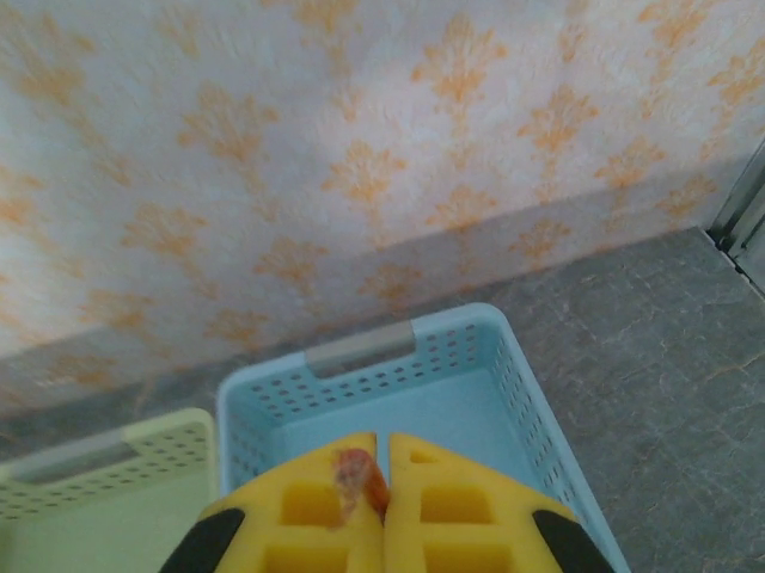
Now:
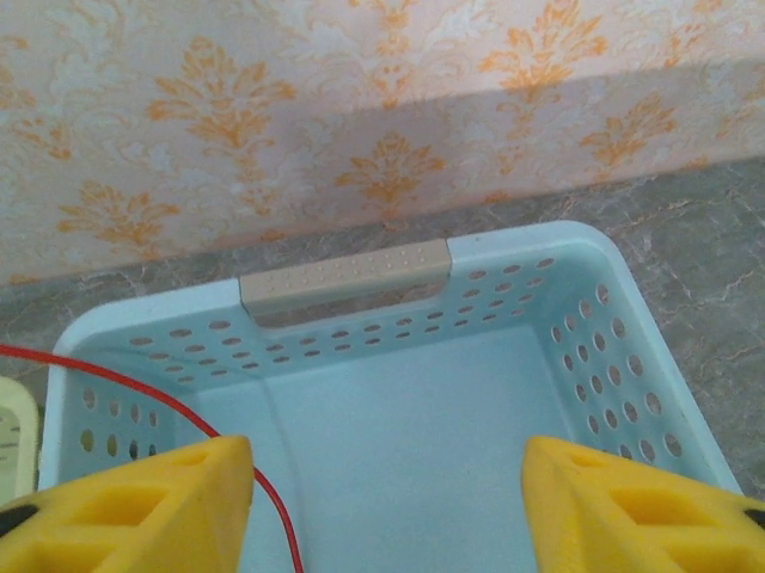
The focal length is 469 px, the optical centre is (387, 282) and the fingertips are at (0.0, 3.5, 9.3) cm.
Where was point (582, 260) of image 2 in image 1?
[488, 324]
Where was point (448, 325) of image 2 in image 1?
[428, 371]
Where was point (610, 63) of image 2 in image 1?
[504, 208]
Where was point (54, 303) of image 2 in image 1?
[198, 381]
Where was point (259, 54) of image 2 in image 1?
[307, 237]
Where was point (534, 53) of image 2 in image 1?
[455, 212]
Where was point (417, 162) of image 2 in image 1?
[405, 275]
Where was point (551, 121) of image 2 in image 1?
[482, 241]
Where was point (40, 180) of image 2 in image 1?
[198, 311]
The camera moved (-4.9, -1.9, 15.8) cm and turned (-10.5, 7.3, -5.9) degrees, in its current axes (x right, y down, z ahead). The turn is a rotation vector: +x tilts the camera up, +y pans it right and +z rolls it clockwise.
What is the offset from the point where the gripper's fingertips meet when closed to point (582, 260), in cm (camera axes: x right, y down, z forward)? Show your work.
Match in image 1: (488, 324)
Lens distortion: small
With the camera's turn undone = (488, 324) rotated by (10.5, -7.3, 5.9) degrees = (426, 245)
Disparity in x = 426 - 582 = -156 px
Pixels from centre = 426 - 387 = 39 px
Depth = (focal length * move right - pixels from centre * move ahead) / disparity = (469 * (-4.9) - 39 * 15.8) / (-156) = (-2298.1 - 616.2) / (-156) = -2914.3 / (-156) = 18.7 cm
Right of the camera = (x - centre x) * depth / focal length = (582 - 387) * 18.7 / 469 = 7.8 cm
Down from the camera = (y - centre y) * depth / focal length = (260 - 282) * 18.7 / 469 = -0.9 cm
From the fingertips = (right, down, depth) - fingertips = (7.8, -0.9, 18.7) - (0.0, 3.5, 9.3) = (7.8, -4.4, 9.4) cm
If I closed now, would that point be between the fingertips? no
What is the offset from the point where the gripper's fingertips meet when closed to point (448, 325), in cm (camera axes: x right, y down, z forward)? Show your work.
Match in image 1: (428, 371)
Lens distortion: small
With the camera's turn undone = (428, 371) rotated by (10.5, -7.3, 5.9) degrees = (363, 285)
Disparity in x = 363 - 448 = -85 px
Pixels from centre = 363 - 387 = -24 px
Depth = (focal length * move right - pixels from centre * move ahead) / disparity = (469 * (-4.9) - (-24) * 15.8) / (-85) = (-2298.1 - (-379.2)) / (-85) = -1918.9 / (-85) = 22.6 cm
Right of the camera = (x - centre x) * depth / focal length = (448 - 387) * 22.6 / 469 = 2.9 cm
Down from the camera = (y - centre y) * depth / focal length = (325 - 282) * 22.6 / 469 = 2.1 cm
From the fingertips = (right, down, depth) - fingertips = (2.9, 2.1, 22.6) - (0.0, 3.5, 9.3) = (2.9, -1.4, 13.3) cm
If I closed now, would that point be between the fingertips? no
